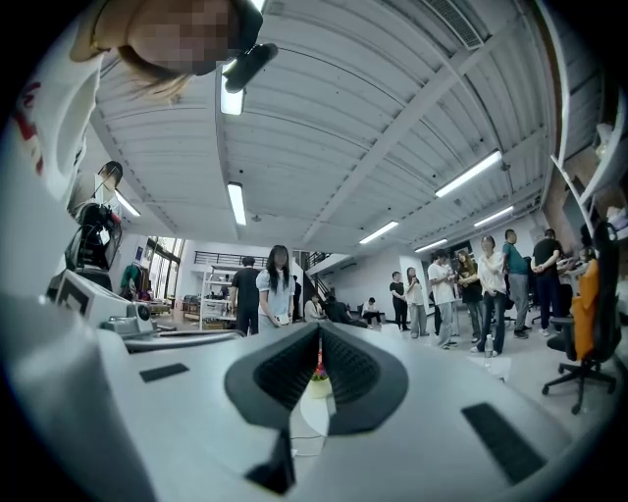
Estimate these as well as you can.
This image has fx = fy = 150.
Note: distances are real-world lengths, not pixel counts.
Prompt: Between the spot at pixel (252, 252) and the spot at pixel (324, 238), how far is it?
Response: 3.92 meters

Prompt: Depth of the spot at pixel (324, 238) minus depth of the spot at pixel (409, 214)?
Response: 1.32 meters

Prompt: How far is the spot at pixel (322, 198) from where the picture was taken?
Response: 2.86 meters

